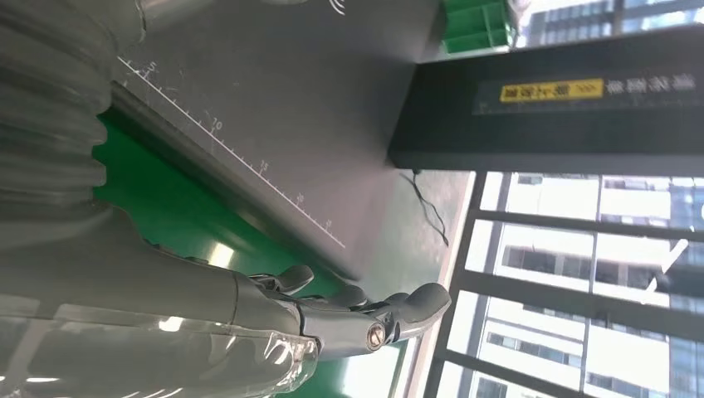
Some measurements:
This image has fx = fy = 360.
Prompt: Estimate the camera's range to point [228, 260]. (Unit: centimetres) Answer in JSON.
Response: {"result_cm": 36.4}

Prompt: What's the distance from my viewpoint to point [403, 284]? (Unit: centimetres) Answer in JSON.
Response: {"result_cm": 58.3}

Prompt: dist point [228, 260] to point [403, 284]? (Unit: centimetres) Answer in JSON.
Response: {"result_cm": 31.3}

